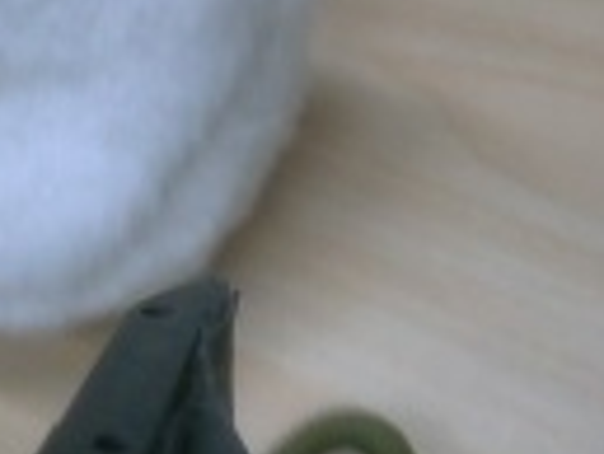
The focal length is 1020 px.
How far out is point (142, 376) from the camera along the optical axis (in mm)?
84

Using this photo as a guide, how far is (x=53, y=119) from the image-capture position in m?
0.179

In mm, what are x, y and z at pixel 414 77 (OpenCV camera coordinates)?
(23, -30, 208)

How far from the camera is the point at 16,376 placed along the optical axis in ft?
0.661

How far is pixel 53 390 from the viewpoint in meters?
0.197

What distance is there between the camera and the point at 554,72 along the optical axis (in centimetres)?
19.8

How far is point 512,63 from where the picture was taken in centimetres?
20.2

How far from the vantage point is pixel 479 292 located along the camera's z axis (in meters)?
0.179

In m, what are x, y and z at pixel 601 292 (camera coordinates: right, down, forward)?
(0.051, 0.011, 0.171)

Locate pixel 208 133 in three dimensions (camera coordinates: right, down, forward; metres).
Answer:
(-0.016, -0.016, 0.182)

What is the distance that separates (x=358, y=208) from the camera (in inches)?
7.71

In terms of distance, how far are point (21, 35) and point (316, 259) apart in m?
0.065

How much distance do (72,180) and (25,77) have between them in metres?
0.019

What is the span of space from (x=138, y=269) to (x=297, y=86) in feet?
0.146

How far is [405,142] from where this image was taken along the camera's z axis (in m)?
0.200

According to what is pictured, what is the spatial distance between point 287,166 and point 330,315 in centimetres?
3.6

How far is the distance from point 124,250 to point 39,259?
0.58 inches
